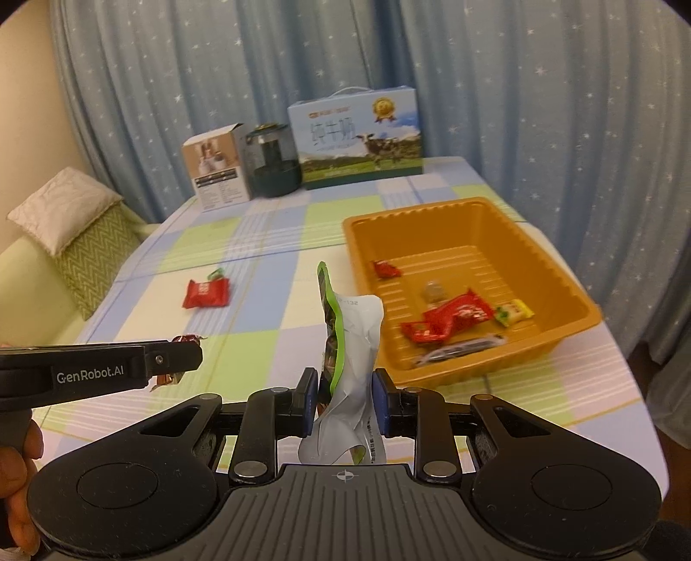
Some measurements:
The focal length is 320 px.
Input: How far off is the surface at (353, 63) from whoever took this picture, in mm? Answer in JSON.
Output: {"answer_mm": 663}
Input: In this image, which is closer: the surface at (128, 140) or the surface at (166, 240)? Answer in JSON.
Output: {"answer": "surface at (166, 240)"}
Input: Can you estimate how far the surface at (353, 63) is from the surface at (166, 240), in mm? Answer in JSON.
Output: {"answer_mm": 636}
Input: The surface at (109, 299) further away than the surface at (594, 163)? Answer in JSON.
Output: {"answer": false}
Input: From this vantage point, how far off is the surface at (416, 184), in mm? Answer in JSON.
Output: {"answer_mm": 648}
